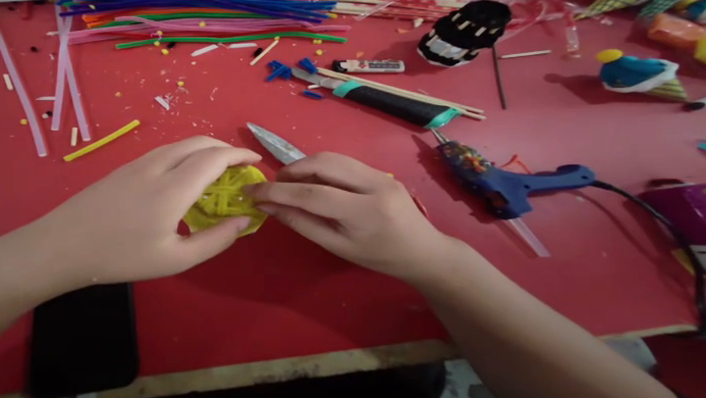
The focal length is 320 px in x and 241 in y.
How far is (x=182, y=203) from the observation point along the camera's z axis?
0.159 metres

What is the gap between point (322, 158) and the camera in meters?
0.211

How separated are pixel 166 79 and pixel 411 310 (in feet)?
1.244

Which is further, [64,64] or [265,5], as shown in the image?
[265,5]

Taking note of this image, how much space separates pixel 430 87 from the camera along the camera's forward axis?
414mm

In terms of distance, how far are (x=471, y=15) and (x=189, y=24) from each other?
1.029 feet

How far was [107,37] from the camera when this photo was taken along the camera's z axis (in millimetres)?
271

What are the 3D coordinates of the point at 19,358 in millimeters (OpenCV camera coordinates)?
(-250, 171, 213)

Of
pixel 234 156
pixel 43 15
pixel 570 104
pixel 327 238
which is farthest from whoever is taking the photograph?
pixel 570 104

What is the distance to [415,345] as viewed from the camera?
33.6 cm

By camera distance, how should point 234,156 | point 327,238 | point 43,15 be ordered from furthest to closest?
point 43,15 > point 327,238 > point 234,156

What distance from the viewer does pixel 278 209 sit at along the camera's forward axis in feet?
0.709

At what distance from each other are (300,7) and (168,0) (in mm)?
166

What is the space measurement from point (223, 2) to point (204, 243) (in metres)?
0.375

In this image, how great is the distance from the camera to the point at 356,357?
0.314 meters

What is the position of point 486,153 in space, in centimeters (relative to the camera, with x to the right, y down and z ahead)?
(13.0, -6.9, 41.3)

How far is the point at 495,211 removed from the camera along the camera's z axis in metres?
0.381

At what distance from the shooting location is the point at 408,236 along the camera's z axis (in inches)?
8.71

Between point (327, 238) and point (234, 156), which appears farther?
point (327, 238)

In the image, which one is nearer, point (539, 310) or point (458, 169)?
point (539, 310)

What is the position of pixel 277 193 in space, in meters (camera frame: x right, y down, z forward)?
(-0.045, -0.002, 0.200)

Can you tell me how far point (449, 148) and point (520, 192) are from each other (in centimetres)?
7.5

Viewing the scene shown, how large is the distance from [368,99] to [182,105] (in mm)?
212
